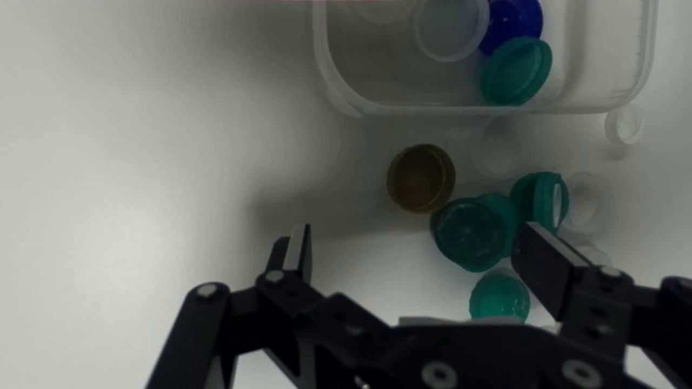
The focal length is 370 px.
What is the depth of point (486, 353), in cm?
8.1
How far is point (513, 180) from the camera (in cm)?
24.0
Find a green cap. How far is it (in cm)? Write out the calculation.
Location: (520, 62)
Edge pixels: (488, 59), (543, 84)
Size in pixels = sqrt((543 - 488)^2 + (84 - 59)^2) = 60 px
Actual size: about 3.6 cm
Depth = focal length * actual size / size in pixels = 370 * 3.6 / 60 = 22.2 cm
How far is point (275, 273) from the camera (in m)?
0.115
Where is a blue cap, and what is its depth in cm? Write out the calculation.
Location: (505, 26)
Edge pixels: (488, 27), (542, 27)
Size in pixels = 542 - 488 = 54 px
Actual size: about 3.2 cm
Depth = focal length * actual size / size in pixels = 370 * 3.2 / 54 = 21.9 cm
